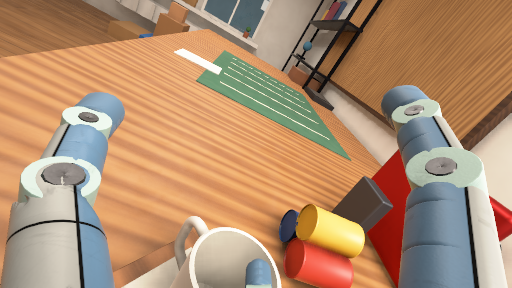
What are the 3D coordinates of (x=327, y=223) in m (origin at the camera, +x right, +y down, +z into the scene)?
(0.106, 0.117, 0.345)

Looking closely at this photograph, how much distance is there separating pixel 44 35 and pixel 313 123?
2614mm

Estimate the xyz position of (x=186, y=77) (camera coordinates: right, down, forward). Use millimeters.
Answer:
(-260, -248, 874)

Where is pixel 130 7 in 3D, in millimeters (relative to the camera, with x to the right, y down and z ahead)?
(-1904, -2071, 3550)

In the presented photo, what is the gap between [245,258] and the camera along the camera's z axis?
24.4 centimetres

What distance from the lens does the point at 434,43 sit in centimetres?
130.8

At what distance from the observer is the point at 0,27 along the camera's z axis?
6.296 ft

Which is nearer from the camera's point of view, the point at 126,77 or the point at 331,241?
the point at 331,241

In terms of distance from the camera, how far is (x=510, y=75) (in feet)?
2.917

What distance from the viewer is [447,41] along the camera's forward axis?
4.039ft

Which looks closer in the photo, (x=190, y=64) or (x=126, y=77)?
(x=126, y=77)

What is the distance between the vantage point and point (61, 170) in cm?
6.5

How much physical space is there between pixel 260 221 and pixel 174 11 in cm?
297.1

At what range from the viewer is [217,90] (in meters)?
0.917

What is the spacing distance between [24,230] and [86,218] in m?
0.011

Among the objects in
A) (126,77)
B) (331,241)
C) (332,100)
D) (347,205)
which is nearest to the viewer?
(331,241)

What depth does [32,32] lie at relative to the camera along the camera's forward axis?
211.5 cm

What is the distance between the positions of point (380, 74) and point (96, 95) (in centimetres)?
185.9

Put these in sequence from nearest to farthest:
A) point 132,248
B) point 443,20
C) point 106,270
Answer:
point 106,270 → point 132,248 → point 443,20

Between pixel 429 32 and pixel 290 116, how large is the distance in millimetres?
1020

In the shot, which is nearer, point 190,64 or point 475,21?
point 190,64

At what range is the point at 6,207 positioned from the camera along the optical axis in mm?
245

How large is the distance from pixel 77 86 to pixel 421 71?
1557 millimetres
